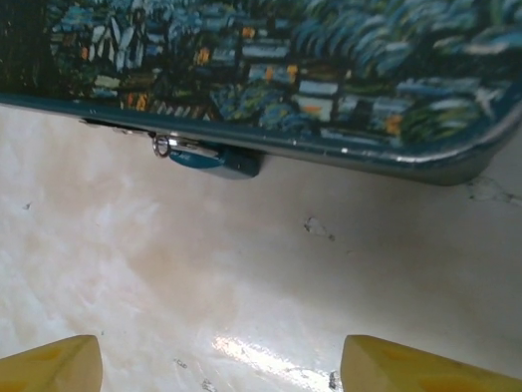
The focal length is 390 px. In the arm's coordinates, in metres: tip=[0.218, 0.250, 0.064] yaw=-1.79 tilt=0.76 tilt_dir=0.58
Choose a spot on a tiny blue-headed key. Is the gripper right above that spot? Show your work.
Tiny blue-headed key: at (203, 160)
Going straight down, the gripper lands at: (309, 311)
Offset right in the image: about -0.025 m
Offset up in the image: about 0.053 m
Image right, in the arm's axes = (cos(yaw), sin(yaw)) = (cos(-1.79), sin(-1.79)) = (-0.217, -0.976)
Image up, in the arm's axes = (-sin(yaw), cos(yaw)) = (0.976, -0.217)
Move = offset right * image right + offset up * image up = -0.025 * (-0.217, -0.976) + 0.053 * (0.976, -0.217) = (0.057, 0.013) m
Goal = tip + move = (0.218, 0.250) + (0.057, 0.013) = (0.275, 0.263) m
Length of the move = sqrt(0.057^2 + 0.013^2) = 0.058 m
Lined up (within 0.02 m)? 0.058 >= 0.02, so no
